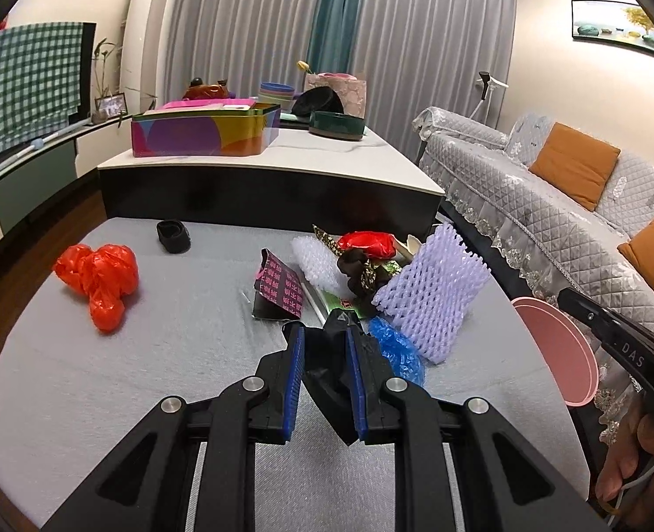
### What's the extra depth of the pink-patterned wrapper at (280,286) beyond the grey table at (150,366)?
2.9 inches

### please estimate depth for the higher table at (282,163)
14.6 inches

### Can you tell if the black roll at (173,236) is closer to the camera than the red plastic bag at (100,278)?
no

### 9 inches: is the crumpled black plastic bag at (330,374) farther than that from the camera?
no

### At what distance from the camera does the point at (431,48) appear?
61.4 inches

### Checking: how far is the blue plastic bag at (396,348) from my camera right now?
8.3 inches

